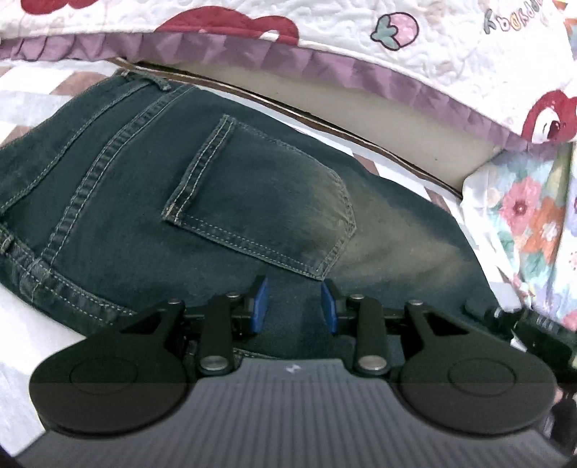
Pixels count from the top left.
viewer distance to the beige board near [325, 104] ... 39.6 cm
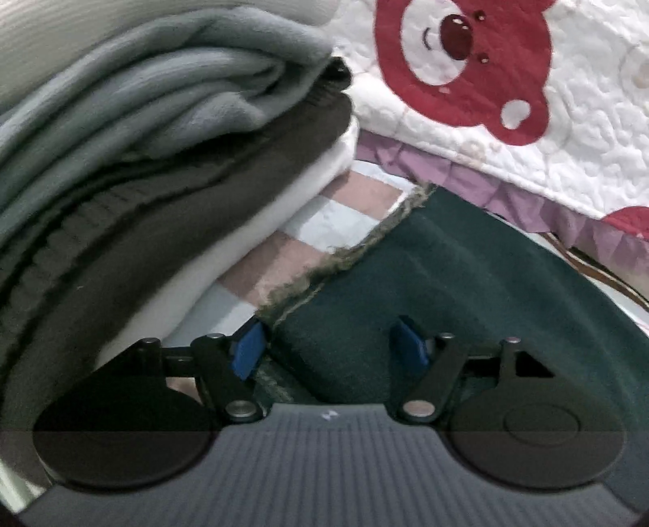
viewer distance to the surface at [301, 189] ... 23.0 cm
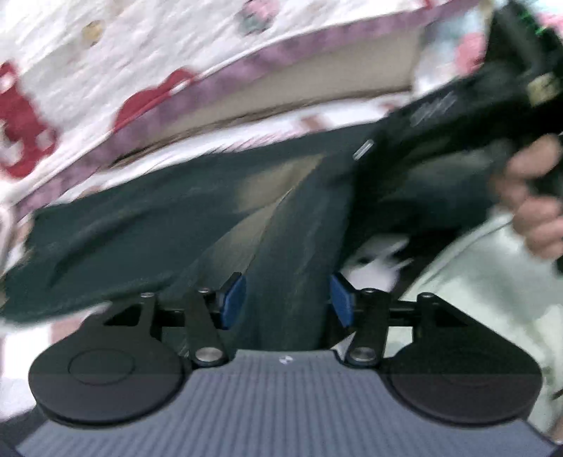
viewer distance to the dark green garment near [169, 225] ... 30.4 cm
